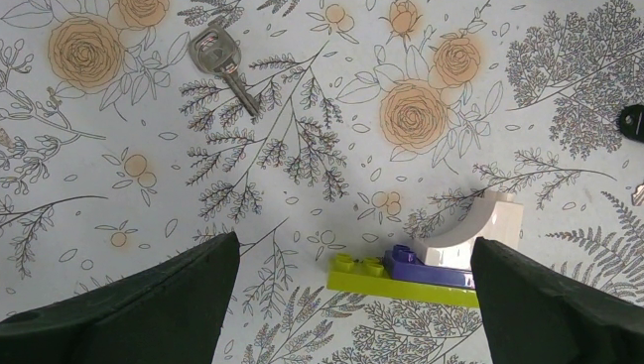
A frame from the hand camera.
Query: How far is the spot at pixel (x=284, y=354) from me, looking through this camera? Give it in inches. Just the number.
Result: 9.8
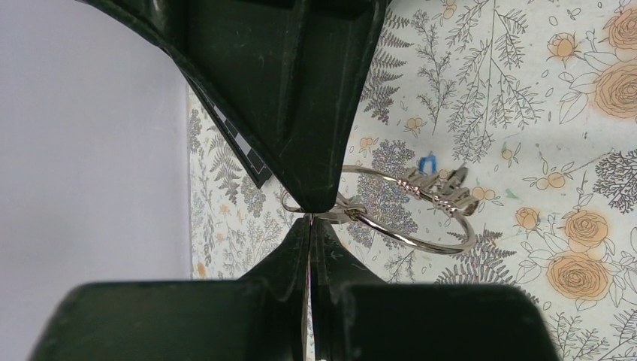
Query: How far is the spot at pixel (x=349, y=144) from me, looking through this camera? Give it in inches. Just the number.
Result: 15.1
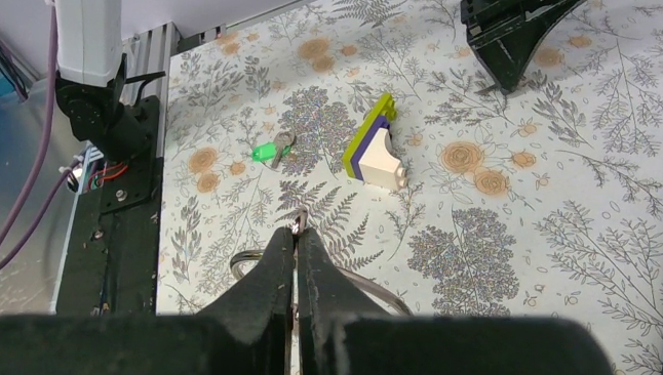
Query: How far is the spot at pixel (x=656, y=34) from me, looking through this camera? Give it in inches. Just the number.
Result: 18.8
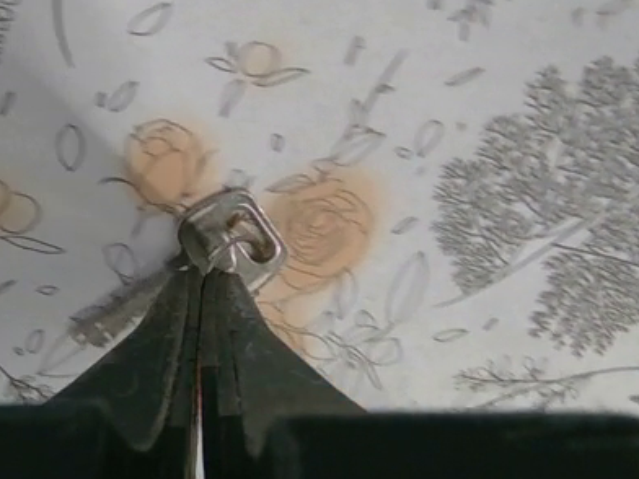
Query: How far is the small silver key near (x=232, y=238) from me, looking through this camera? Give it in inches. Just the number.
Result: 6.2
